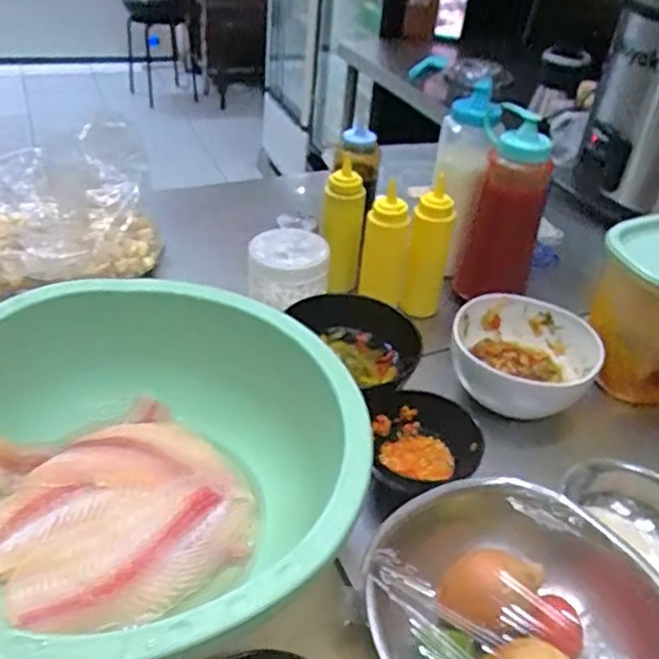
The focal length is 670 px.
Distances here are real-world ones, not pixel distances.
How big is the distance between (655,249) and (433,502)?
1.203 ft

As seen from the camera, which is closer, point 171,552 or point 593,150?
point 171,552

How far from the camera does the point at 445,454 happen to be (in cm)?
63.2

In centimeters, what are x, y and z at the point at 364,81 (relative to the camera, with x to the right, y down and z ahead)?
(9.4, -67.2, 182.5)

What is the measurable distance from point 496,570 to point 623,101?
802 mm

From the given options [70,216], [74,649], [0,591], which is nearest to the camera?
[74,649]

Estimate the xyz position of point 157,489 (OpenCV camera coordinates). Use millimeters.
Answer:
(-139, 129, 541)

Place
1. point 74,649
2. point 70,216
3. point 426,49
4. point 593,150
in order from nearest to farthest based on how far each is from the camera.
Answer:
point 74,649 → point 70,216 → point 593,150 → point 426,49

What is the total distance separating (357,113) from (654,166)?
1038mm

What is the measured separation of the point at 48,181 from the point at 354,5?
65.28 inches

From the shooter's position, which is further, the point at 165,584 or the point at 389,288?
the point at 389,288

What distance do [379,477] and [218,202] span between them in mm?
520

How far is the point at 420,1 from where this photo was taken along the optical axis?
1.783m

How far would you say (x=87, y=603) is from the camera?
1.560 ft

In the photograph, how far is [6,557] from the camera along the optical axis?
489 millimetres

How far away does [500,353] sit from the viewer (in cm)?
74.0

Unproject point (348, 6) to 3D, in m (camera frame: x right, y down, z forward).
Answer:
(0.058, -1.003, 2.087)

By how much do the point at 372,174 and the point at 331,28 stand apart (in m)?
1.509

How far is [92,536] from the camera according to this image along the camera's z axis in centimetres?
50.7

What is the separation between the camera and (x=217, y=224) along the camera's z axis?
965mm

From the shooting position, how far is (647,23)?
3.149 ft

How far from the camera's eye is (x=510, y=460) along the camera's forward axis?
2.193ft

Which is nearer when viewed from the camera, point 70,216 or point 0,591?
point 0,591
